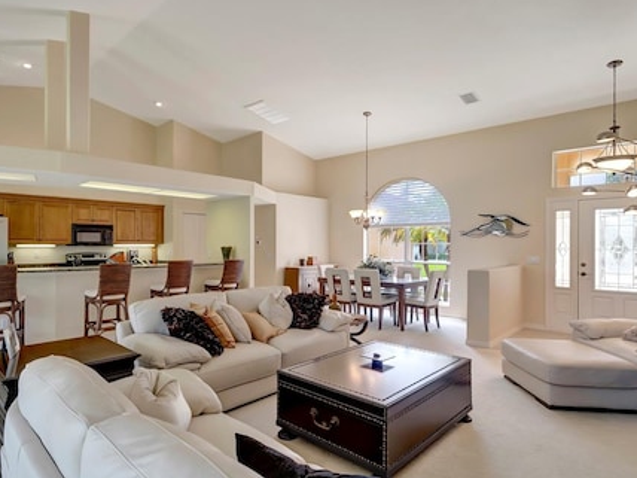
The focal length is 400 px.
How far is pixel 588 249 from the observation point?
644 cm

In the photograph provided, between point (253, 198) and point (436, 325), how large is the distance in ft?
12.2

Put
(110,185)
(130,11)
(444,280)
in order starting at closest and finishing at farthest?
(130,11), (110,185), (444,280)

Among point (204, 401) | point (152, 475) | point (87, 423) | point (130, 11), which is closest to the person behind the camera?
point (152, 475)

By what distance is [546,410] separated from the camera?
348 cm

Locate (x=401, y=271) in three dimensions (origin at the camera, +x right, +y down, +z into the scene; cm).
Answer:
(148, 63, 776)

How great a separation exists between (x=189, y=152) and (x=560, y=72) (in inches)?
245

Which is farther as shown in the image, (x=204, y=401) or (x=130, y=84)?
(x=130, y=84)

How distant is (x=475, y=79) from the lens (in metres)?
5.62

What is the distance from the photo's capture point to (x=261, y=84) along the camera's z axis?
5.96m

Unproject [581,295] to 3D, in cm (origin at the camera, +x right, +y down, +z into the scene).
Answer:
(381, 85, 645)

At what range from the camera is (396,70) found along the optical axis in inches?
214

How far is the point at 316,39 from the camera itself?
480 centimetres

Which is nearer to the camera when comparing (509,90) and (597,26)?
(597,26)

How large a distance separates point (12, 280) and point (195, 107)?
434 centimetres

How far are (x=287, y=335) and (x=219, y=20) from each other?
365 cm

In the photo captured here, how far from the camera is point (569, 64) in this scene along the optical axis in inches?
206

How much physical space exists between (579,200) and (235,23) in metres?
5.48

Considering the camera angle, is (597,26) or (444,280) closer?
(597,26)

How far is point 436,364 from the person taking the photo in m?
3.11

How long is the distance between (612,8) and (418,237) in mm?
4566

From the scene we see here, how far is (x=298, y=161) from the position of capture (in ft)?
29.0

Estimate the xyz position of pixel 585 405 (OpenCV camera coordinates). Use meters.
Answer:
(2.10, 1.34, 3.47)
